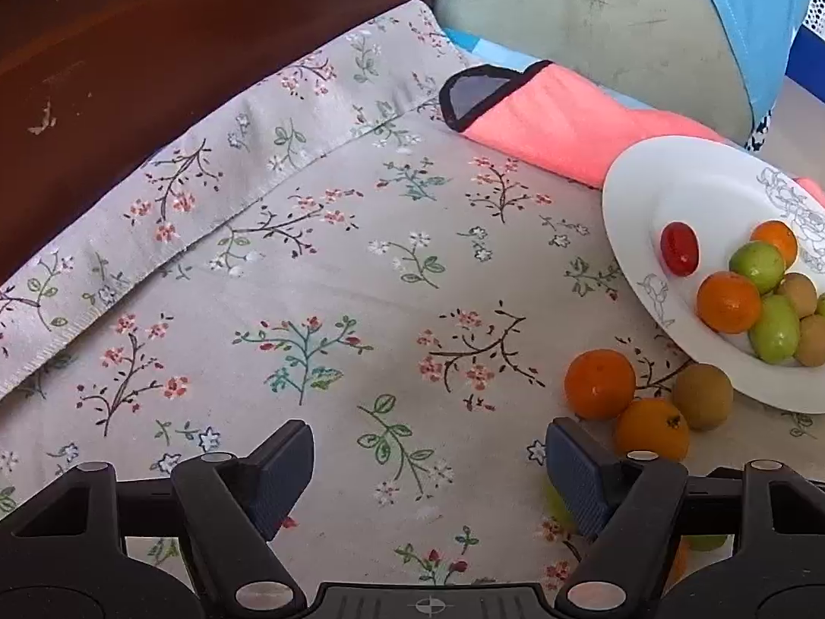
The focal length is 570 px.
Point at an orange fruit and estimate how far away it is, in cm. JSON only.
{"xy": [598, 384], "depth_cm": 21.4}
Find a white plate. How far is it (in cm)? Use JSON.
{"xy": [716, 188], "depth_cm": 33.3}
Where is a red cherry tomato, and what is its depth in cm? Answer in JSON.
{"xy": [678, 244], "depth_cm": 27.4}
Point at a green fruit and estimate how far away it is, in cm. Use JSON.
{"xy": [758, 260], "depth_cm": 26.4}
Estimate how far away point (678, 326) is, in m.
0.25
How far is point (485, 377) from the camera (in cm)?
23.5
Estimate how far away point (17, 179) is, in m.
0.20
